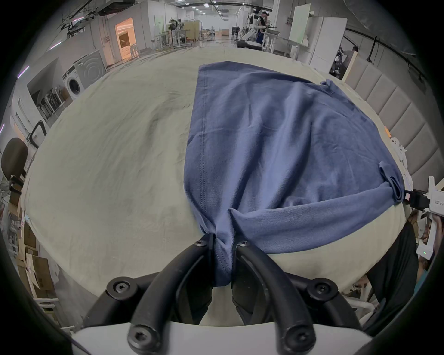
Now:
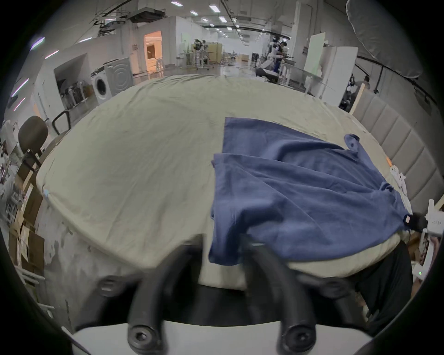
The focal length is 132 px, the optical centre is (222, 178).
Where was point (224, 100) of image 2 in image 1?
[194, 68]
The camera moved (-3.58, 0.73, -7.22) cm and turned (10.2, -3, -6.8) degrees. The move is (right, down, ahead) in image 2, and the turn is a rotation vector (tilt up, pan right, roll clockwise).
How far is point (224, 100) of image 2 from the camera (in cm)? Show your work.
Match in image 1: (194, 68)
Lens distortion: too large to triangulate
Depth by eye ≈ 40.7 cm
